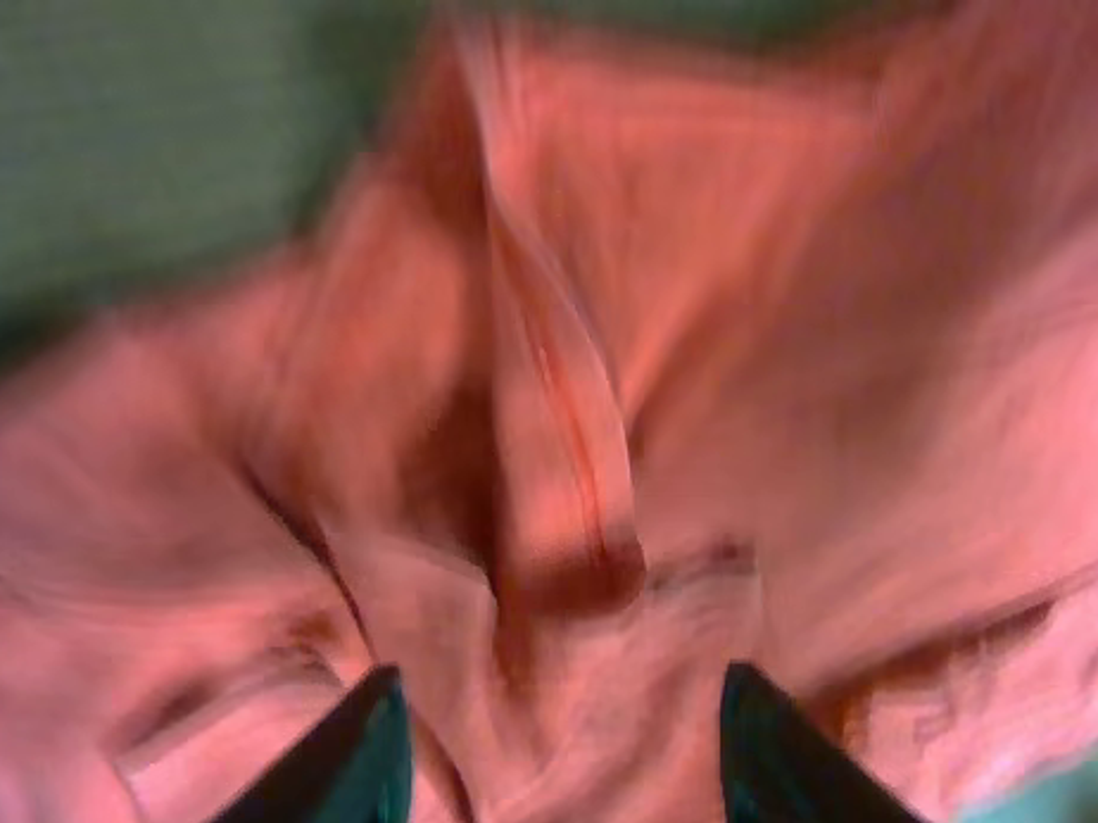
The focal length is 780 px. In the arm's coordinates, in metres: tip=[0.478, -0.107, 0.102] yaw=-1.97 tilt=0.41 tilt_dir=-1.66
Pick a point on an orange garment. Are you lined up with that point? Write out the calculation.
Orange garment: pixel (754, 357)
Going straight down, the gripper lands at: (399, 428)
Offset right in the picture ≈ 0.101 m
Offset up in the picture ≈ 0.011 m
Picture right, in the arm's axes = (cos(yaw), sin(yaw)) = (cos(-1.97), sin(-1.97)) = (-0.389, -0.921)
Picture up, in the arm's axes = (-sin(yaw), cos(yaw)) = (0.921, -0.389)
Move = offset right × picture right + offset up × picture up = 0.101 × (-0.389, -0.921) + 0.011 × (0.921, -0.389) = (-0.029, -0.097) m
Goal = tip + move = (0.478, -0.107) + (-0.029, -0.097) = (0.449, -0.204) m
Length of the move = √((-0.029)² + (-0.097)²) = 0.101 m
Lined up (within 0.02 m)? 0.101 ≥ 0.02, so no
